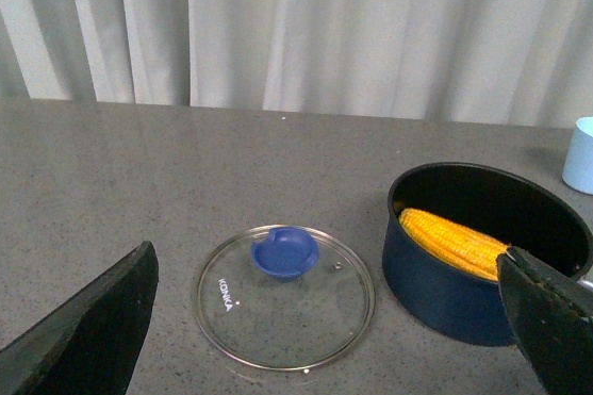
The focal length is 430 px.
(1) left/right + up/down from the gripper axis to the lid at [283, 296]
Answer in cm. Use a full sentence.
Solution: The in-plane displacement from the gripper axis to the lid at [283, 296] amounts to 0.9 centimetres left and 23.2 centimetres down.
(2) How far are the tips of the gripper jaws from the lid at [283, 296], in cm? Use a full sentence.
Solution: The separation between the fingertips and the lid at [283, 296] measures 31.2 centimetres.
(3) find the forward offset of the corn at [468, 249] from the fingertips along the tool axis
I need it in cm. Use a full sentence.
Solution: The approach-axis offset between the TCP and the corn at [468, 249] is 18.7 centimetres.
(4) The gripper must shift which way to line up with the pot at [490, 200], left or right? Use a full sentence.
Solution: To grasp the pot at [490, 200], the jaws have to slide right.
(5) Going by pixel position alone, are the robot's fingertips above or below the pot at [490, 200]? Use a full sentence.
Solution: The robot's fingertips appear below the pot at [490, 200] in the picture.
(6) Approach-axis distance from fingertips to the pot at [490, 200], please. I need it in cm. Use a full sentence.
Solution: To be level with the pot at [490, 200], the gripper must still advance 29.2 centimetres.
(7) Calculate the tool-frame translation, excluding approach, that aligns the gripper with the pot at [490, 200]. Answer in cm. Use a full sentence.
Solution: To line the gripper up with the pot at [490, 200] in its own frame, it should move 20.9 centimetres right and 18.1 centimetres down.
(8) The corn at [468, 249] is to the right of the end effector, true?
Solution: Yes.
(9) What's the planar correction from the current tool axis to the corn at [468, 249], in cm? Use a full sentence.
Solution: To line the gripper up with the corn at [468, 249] in its own frame, it should move 14.1 centimetres right and 15.8 centimetres down.
